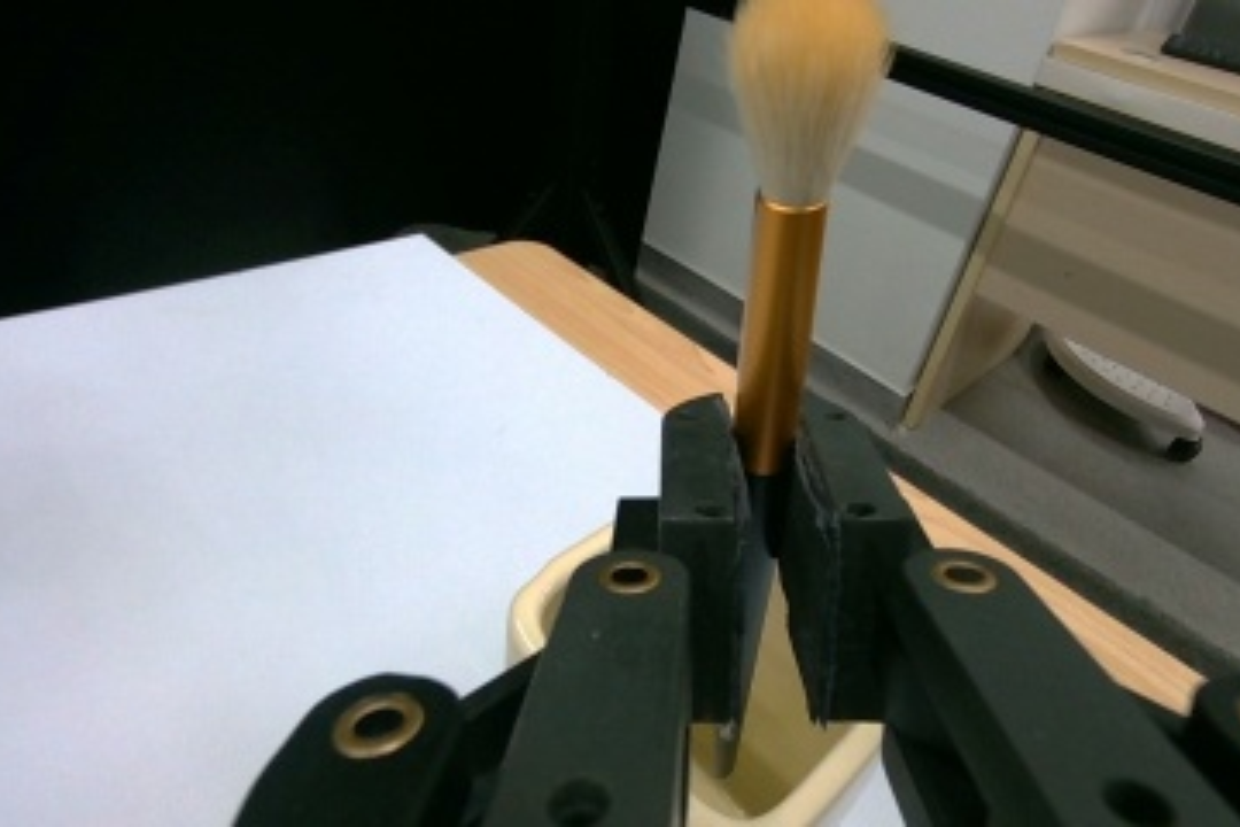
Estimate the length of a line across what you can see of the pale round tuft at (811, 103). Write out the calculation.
Real span ≈ 1.4 cm
Edges: (738, 103), (869, 103)
Span in the image = 869 - 738 = 131 px
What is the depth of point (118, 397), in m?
0.348
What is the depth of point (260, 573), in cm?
28.7
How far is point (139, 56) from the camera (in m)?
0.855
